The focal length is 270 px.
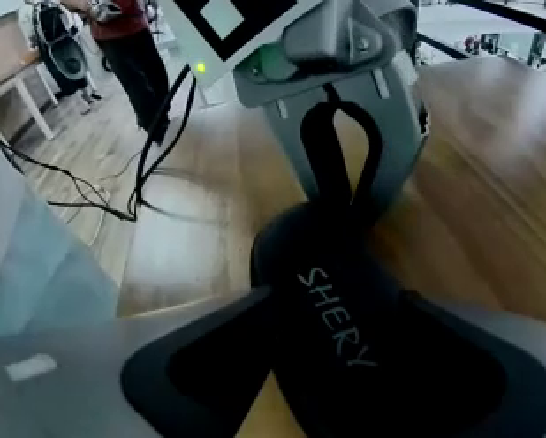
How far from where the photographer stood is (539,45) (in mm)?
2309

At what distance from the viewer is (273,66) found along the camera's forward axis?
0.128 m

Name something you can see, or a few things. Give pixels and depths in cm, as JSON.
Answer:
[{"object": "case", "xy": [356, 325], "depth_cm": 10.5}]

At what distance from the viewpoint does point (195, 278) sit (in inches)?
7.93

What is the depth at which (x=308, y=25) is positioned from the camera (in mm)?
92

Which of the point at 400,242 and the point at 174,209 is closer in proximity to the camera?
the point at 400,242

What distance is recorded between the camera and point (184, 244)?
22.2 centimetres

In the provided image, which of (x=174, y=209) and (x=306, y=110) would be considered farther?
(x=174, y=209)

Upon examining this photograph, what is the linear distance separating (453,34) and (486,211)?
4243mm

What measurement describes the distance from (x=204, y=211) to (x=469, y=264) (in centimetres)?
21.1

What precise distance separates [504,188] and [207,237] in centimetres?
24.8

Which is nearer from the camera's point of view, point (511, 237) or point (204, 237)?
point (511, 237)

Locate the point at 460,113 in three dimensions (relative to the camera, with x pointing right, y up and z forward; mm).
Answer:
(205, 112, 232)

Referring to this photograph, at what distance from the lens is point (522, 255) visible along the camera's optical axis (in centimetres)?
13.6

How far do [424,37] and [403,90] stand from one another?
901mm

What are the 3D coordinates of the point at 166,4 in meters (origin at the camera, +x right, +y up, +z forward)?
(-0.058, 0.099, 0.105)

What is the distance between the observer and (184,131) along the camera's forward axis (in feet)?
1.081

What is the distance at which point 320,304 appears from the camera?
11.3 centimetres
